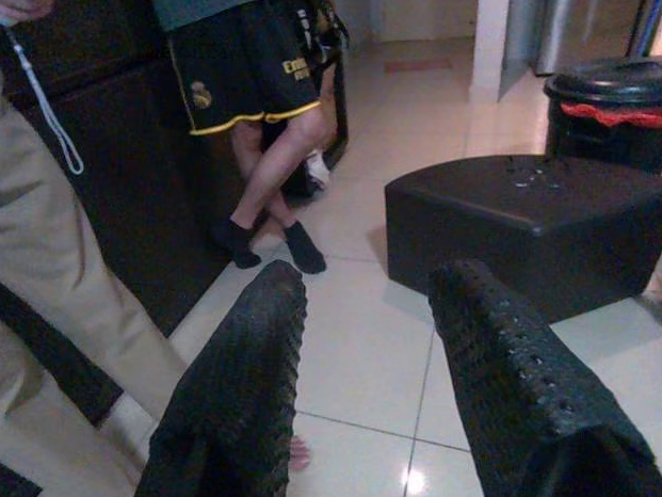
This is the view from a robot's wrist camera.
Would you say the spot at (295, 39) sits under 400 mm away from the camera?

No

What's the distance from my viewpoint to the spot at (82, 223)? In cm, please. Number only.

62.0

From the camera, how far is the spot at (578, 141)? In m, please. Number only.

1.076

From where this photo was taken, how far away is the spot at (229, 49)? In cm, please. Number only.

97.2

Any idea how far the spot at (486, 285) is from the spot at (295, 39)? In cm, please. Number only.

106.9

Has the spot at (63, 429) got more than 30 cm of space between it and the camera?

Yes

